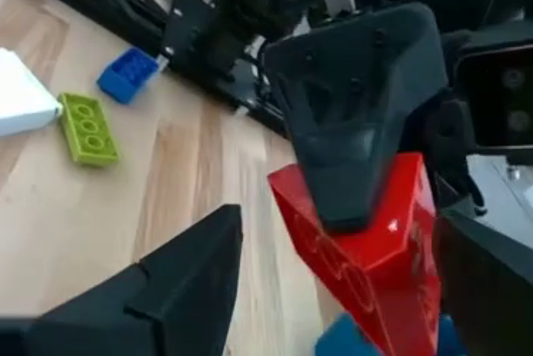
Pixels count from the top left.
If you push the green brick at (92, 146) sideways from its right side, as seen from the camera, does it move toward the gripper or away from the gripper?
away from the gripper
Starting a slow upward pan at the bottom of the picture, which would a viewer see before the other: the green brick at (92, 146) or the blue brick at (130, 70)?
the green brick
